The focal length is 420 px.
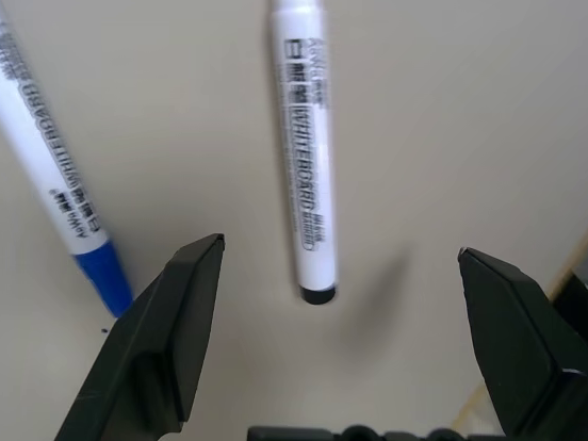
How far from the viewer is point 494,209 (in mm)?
157

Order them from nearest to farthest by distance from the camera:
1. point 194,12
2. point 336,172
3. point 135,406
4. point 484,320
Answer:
point 135,406 → point 484,320 → point 194,12 → point 336,172

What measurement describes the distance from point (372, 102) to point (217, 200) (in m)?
0.07

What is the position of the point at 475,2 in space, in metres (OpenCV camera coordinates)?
(0.054, -0.065, 0.125)

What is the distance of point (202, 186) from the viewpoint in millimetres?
156

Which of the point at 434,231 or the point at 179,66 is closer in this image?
the point at 179,66

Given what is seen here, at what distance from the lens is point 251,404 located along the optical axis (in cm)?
21.3

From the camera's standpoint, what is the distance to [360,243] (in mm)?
166

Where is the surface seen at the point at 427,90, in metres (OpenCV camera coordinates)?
(0.044, -0.043, 0.138)

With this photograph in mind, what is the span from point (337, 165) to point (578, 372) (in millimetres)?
99

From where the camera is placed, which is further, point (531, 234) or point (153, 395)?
point (531, 234)

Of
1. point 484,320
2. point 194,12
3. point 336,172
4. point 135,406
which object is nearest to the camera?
point 135,406

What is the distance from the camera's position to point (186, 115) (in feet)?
0.47

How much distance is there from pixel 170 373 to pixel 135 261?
0.10 metres

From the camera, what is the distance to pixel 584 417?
0.07 meters

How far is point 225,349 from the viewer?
19.5 cm

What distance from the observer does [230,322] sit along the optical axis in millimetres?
187

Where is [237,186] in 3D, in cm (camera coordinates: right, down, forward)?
(-2.1, -1.2, 15.6)

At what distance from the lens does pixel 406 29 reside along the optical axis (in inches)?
5.09

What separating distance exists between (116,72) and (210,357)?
12.9cm

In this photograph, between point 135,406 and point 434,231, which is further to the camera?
point 434,231

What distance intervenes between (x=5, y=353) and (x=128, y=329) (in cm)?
16.2

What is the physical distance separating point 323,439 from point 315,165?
3.82 inches
